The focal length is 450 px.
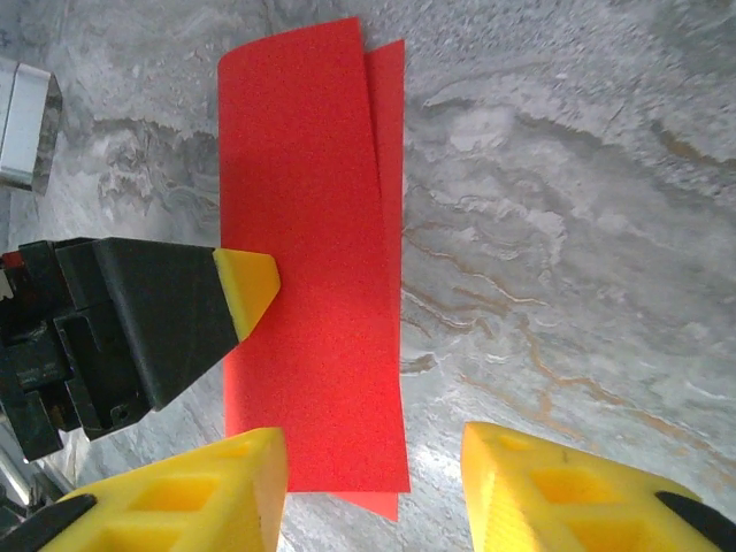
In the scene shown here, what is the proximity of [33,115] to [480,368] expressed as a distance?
180mm

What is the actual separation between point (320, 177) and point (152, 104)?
8.03 inches

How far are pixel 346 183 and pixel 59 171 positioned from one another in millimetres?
414

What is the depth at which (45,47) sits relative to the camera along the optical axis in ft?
1.645

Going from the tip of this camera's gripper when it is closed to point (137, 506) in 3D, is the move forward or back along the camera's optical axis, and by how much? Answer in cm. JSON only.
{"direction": "back", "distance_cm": 3.0}

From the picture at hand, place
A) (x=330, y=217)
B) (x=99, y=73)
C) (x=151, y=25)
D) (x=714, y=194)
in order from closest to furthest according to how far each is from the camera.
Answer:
1. (x=714, y=194)
2. (x=330, y=217)
3. (x=151, y=25)
4. (x=99, y=73)

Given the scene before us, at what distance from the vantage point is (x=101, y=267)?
0.143 metres

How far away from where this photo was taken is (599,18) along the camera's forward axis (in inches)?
5.37

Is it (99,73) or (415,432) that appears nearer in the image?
(415,432)

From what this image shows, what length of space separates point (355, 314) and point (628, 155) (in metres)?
0.114

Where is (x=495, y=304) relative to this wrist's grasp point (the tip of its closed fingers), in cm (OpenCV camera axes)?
(4.2, -2.6, 6.3)

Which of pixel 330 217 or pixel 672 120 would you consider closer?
pixel 672 120

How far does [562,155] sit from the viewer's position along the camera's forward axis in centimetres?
14.3

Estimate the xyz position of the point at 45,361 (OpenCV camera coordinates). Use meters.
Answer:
(-0.100, 0.026, 0.138)

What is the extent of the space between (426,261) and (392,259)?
16 millimetres

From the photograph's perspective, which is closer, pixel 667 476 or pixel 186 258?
pixel 667 476

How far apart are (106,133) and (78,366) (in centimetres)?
31.5

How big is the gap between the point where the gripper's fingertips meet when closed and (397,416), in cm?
9.0

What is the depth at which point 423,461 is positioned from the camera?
0.567ft

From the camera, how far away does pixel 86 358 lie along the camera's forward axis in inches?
5.67

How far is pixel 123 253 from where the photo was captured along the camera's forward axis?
0.142 meters

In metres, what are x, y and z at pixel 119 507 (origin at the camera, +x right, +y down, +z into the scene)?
(-0.035, 0.032, 0.062)

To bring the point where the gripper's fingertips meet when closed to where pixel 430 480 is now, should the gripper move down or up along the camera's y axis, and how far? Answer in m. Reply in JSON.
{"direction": "down", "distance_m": 0.042}

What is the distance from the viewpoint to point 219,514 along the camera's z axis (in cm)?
6.0

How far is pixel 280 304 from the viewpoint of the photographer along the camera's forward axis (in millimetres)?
210

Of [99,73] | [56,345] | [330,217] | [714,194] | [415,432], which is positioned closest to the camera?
[714,194]

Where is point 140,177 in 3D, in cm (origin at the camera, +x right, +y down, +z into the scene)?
(-17.2, -7.5, 33.6)
